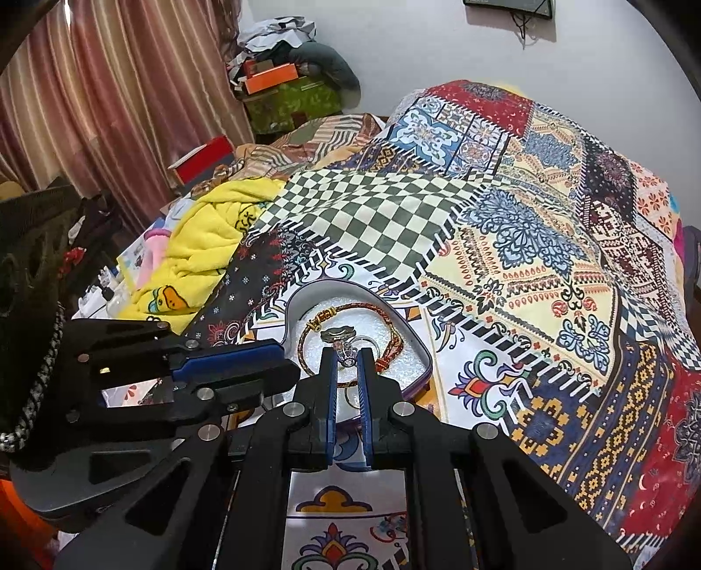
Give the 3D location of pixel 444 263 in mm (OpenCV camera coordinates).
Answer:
(80, -20, 200)

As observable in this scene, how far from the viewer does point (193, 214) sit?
16.92 inches

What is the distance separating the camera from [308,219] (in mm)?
244

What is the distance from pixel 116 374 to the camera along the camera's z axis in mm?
91

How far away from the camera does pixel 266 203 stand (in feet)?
1.429

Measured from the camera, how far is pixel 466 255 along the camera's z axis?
19.6 centimetres

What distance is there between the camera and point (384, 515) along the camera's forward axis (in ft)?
0.373

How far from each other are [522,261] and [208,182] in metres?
0.925

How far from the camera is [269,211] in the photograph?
332 millimetres

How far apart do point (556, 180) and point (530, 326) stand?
39.0cm

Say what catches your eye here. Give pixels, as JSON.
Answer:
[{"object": "pink-stone ring", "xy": [345, 354]}]

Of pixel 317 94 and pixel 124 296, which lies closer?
pixel 124 296

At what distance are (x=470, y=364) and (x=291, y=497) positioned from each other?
0.466 feet

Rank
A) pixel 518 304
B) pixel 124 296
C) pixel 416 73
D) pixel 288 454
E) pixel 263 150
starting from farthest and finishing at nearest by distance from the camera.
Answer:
pixel 416 73, pixel 263 150, pixel 124 296, pixel 518 304, pixel 288 454

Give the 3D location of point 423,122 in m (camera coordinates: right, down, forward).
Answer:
(0.155, -0.318, 0.425)

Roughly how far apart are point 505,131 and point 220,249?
0.587 m

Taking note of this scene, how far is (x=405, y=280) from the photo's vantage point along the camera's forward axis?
0.207m

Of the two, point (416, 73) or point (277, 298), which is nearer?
point (277, 298)
